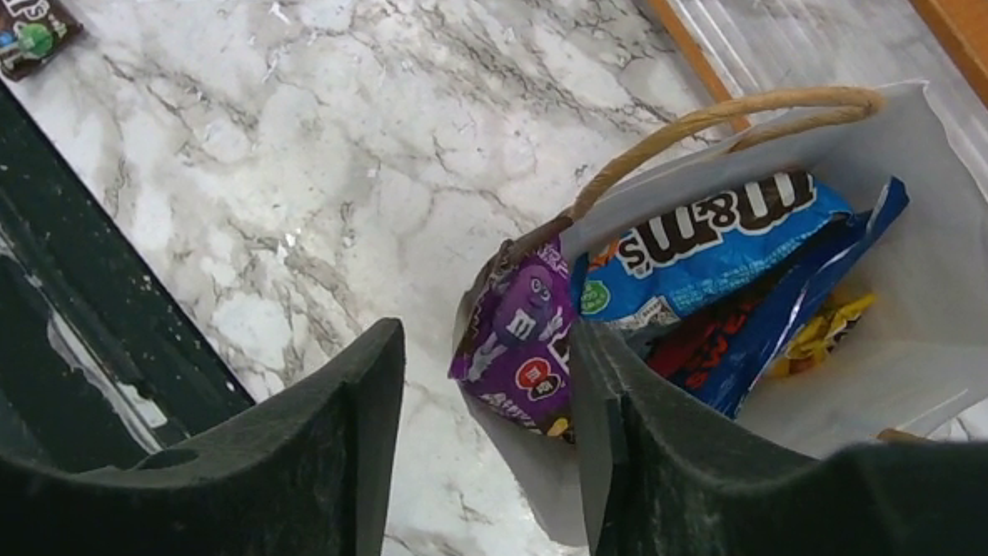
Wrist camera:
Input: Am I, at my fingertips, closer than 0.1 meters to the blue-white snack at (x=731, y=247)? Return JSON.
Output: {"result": false}
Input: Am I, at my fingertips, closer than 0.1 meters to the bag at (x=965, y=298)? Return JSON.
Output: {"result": false}
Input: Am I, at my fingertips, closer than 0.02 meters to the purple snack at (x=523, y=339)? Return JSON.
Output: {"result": false}
